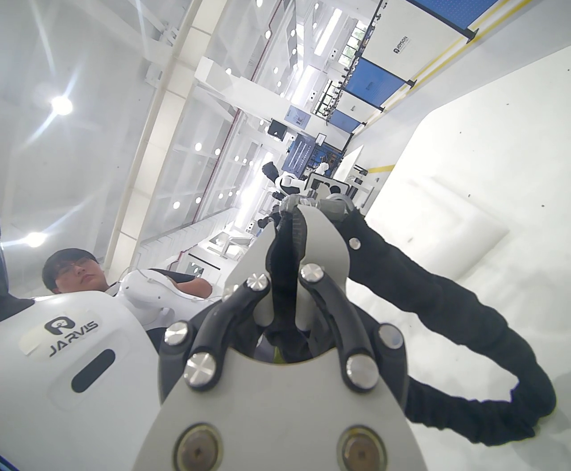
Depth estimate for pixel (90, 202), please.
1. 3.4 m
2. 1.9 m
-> 1
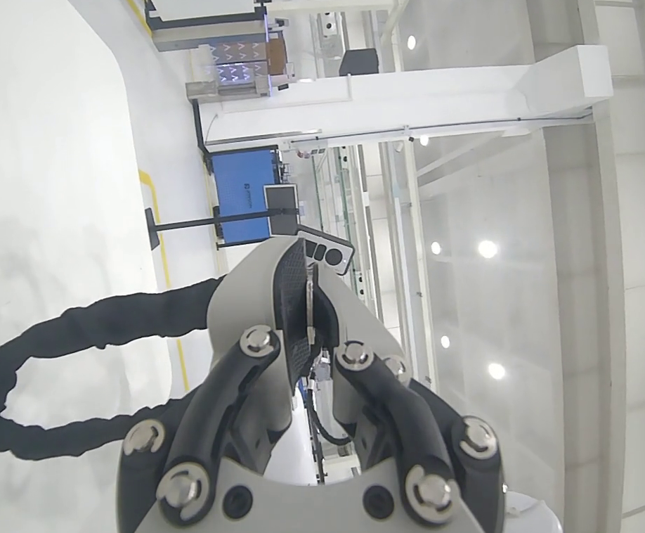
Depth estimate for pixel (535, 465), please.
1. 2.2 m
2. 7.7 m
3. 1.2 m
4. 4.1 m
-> 4
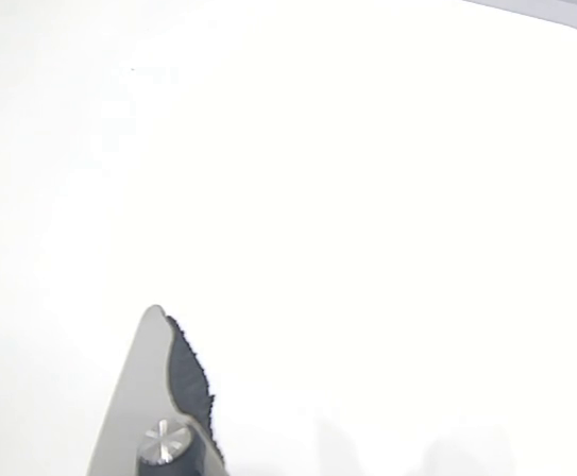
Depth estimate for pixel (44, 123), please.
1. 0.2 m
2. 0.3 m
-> 2
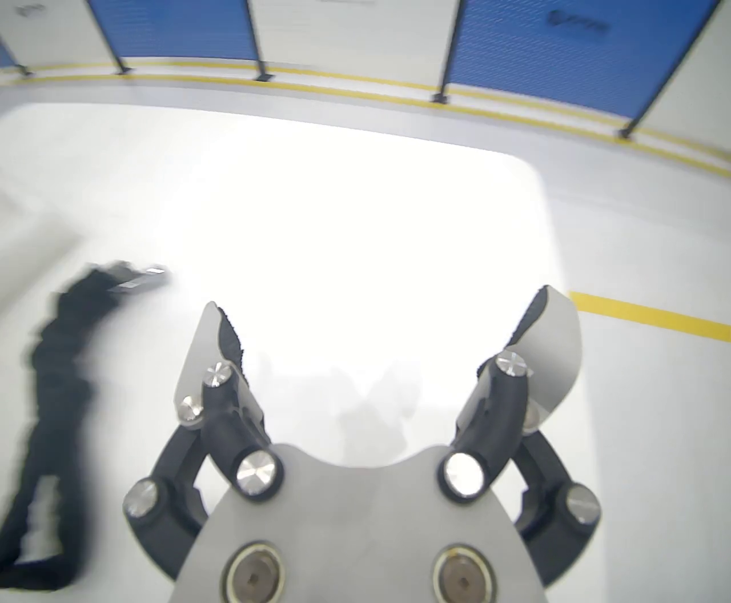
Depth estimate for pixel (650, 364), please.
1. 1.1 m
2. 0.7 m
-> 1
